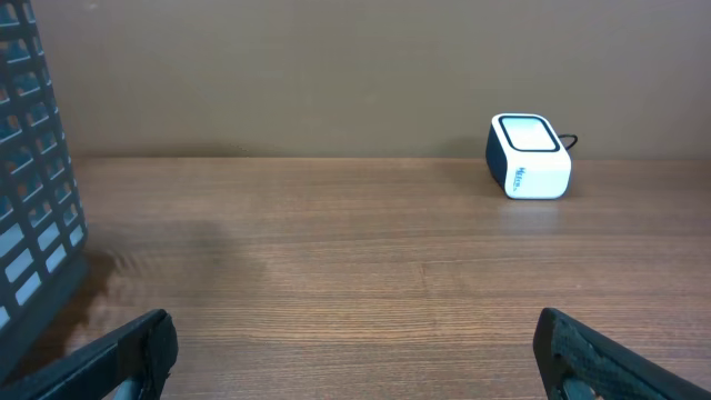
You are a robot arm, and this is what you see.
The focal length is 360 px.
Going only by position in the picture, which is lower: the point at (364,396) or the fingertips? the point at (364,396)
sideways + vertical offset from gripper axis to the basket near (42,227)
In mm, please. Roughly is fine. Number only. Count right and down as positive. -252, 73
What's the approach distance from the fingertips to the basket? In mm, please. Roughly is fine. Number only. 177
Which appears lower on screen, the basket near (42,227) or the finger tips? the finger tips
